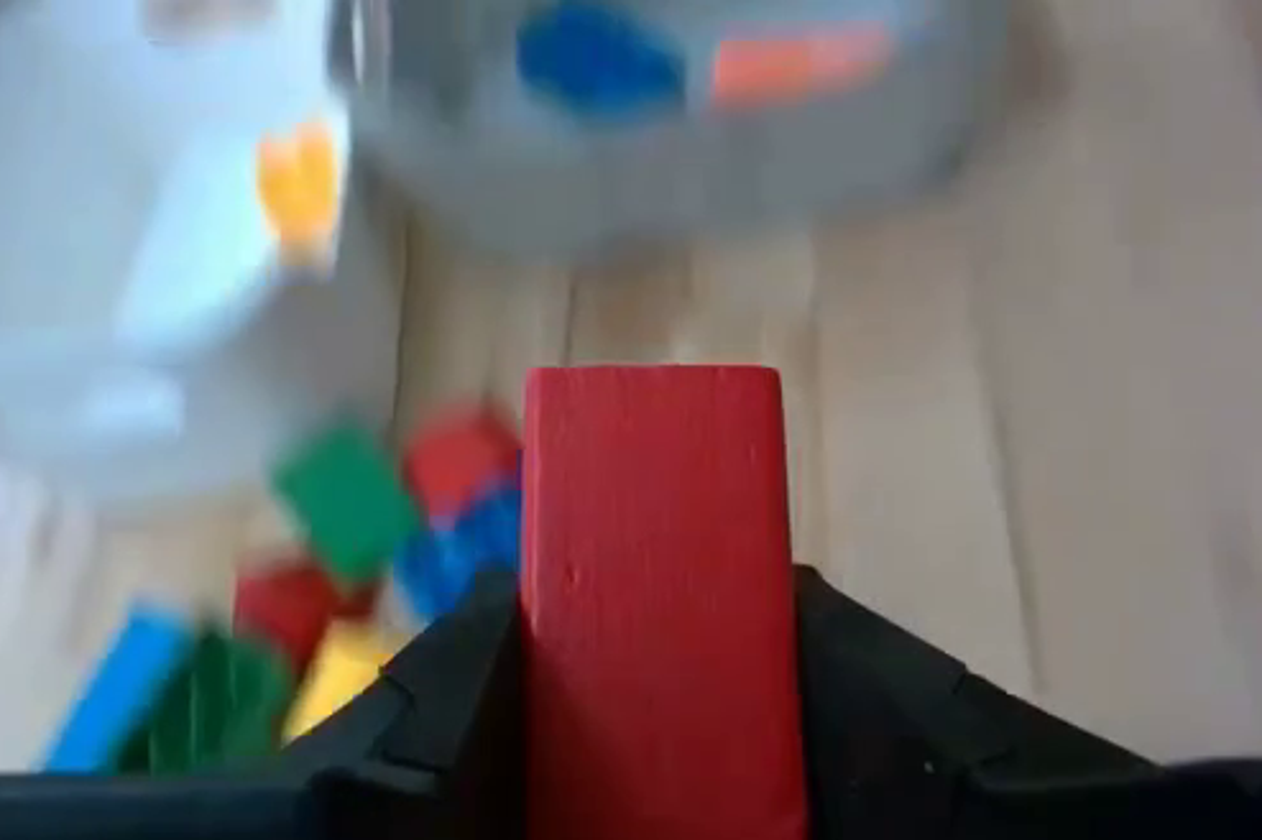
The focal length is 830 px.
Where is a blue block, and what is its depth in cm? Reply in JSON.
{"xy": [152, 649], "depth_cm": 23.3}
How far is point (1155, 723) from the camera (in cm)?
18.2
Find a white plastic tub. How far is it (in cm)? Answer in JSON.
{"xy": [77, 317], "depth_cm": 30.4}
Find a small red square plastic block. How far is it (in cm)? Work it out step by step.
Position in the image: (463, 448)
Opposite edges: (412, 490), (506, 424)
Size in the image = sqrt((506 - 412)^2 + (490 - 424)^2) = 115 px
Real size: about 3.4 cm
Distance = focal length * real size / size in the image = 830 * 3.4 / 115 = 24.5 cm
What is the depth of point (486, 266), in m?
0.290
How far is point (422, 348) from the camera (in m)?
0.290
